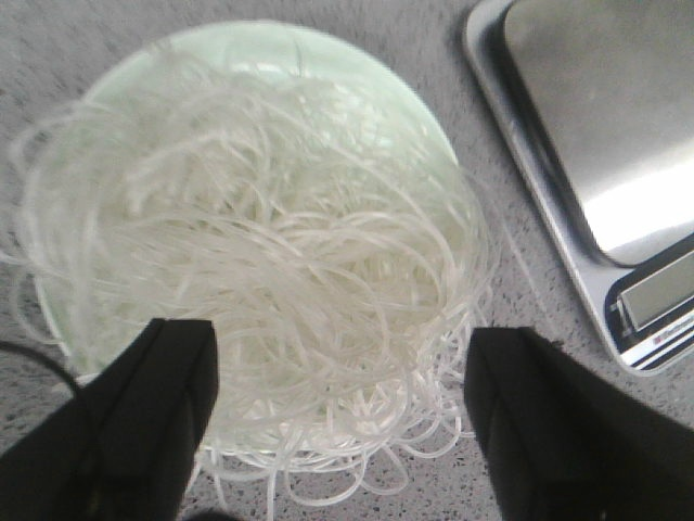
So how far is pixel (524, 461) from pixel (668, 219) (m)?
0.232 meters
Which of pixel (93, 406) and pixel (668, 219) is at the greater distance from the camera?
pixel (668, 219)
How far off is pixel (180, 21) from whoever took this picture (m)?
0.247 meters
